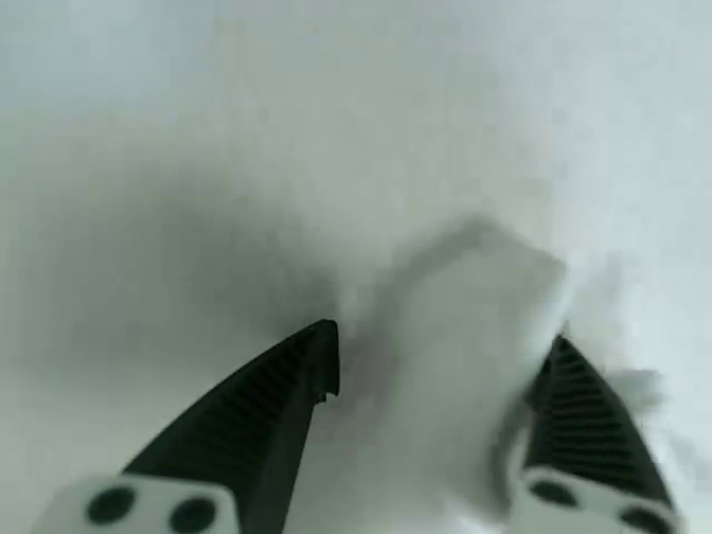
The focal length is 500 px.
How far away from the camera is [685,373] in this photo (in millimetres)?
142

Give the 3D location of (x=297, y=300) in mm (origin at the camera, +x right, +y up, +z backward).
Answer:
(-18, -9, -133)

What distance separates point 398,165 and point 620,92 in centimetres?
5.6

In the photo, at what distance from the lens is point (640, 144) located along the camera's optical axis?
0.413ft

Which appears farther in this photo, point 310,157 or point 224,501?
point 310,157

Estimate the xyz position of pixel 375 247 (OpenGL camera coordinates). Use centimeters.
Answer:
(0.2, 0.5, -13.1)

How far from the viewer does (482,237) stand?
0.431 ft

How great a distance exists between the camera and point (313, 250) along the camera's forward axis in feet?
0.426

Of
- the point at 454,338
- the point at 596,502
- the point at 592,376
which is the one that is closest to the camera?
the point at 596,502

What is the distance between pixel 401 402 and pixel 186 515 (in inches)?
2.78

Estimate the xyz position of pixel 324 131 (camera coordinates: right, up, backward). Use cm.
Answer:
(-1.0, 3.3, -12.3)

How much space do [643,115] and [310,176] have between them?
84 millimetres

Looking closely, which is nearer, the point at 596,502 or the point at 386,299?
the point at 596,502

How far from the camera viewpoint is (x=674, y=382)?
0.467ft

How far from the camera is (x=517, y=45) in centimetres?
11.9

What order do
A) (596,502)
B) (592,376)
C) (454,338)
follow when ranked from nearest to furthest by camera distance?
(596,502) → (592,376) → (454,338)

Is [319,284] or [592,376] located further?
[319,284]

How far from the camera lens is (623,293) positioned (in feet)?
0.444

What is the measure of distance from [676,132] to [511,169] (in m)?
0.042

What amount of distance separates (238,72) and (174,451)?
84 millimetres

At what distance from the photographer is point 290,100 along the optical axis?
12.0 cm

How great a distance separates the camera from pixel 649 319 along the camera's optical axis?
0.138 m
